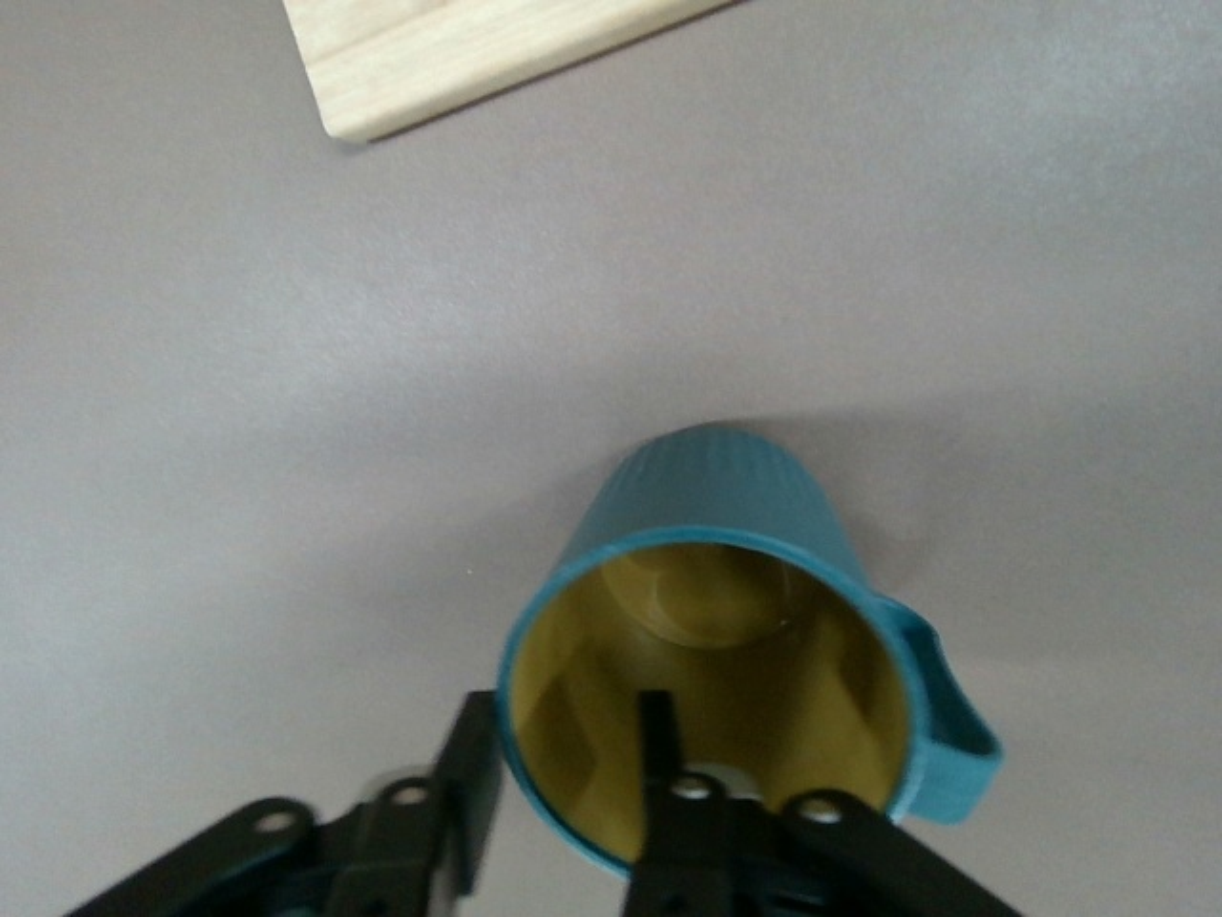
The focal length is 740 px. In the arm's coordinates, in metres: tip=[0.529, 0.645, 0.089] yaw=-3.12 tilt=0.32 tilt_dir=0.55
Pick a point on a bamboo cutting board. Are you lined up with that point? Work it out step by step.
Bamboo cutting board: at (392, 65)
Spot straight below the gripper: (567, 730)
Gap right in the image ≈ -0.072 m
Gap up in the image ≈ 0.154 m
Image right, in the arm's axes = (cos(yaw), sin(yaw)) = (cos(-3.12), sin(-3.12)) = (-1.000, -0.022)
Image up, in the arm's axes = (-sin(yaw), cos(yaw)) = (0.022, -1.000)
Move = gap right * image right + gap up * image up = -0.072 * (-1.000, -0.022) + 0.154 * (0.022, -1.000) = (0.075, -0.152) m
New position = tip + move = (0.529, 0.645) + (0.075, -0.152) = (0.604, 0.493) m
Distance to move = sqrt(0.075^2 + (-0.152)^2) = 0.169 m
Lined up (within 0.02 m)? 0.169 >= 0.02, so no
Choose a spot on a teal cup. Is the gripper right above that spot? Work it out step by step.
Teal cup: at (711, 583)
Spot straight below the gripper: (567, 730)
Gap right in the image ≈ 0.021 m
Gap up in the image ≈ 0.006 m
Image right, in the arm's axes = (cos(yaw), sin(yaw)) = (cos(-3.12), sin(-3.12)) = (-1.000, -0.022)
Image up, in the arm's axes = (-sin(yaw), cos(yaw)) = (0.022, -1.000)
Move = gap right * image right + gap up * image up = 0.021 * (-1.000, -0.022) + 0.006 * (0.022, -1.000) = (-0.021, -0.006) m
New position = tip + move = (0.529, 0.645) + (-0.021, -0.006) = (0.508, 0.639) m
Distance to move = sqrt((-0.021)^2 + (-0.006)^2) = 0.022 m
Lined up (within 0.02 m)? 0.022 >= 0.02, so no
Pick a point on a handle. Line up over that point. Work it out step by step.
Handle: at (965, 755)
Spot straight below the gripper: (567, 730)
Gap right in the image ≈ 0.089 m
Gap up in the image ≈ -0.014 m
Image right, in the arm's axes = (cos(yaw), sin(yaw)) = (cos(-3.12), sin(-3.12)) = (-1.000, -0.022)
Image up, in the arm's axes = (-sin(yaw), cos(yaw)) = (0.022, -1.000)
Move = gap right * image right + gap up * image up = 0.089 * (-1.000, -0.022) + (-0.014) * (0.022, -1.000) = (-0.089, 0.012) m
New position = tip + move = (0.529, 0.645) + (-0.089, 0.012) = (0.440, 0.657) m
Distance to move = sqrt((-0.089)^2 + 0.012^2) = 0.090 m
Lined up before the move (within 0.02 m)? 0.090 >= 0.02, so no
